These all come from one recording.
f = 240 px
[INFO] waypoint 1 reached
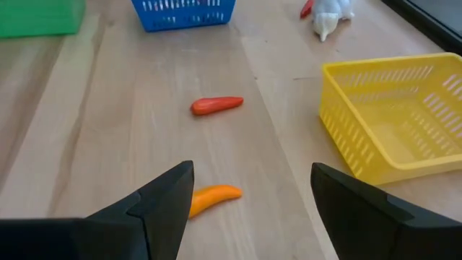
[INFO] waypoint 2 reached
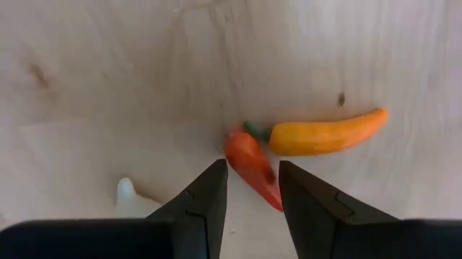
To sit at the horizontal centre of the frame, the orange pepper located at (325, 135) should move left.
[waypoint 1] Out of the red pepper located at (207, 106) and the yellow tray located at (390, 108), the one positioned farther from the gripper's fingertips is the yellow tray.
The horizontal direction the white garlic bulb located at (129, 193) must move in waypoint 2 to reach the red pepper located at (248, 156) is right.
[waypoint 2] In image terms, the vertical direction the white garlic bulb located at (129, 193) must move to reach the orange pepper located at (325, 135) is up.
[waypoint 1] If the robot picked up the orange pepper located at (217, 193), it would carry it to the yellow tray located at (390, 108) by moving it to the right in the frame.
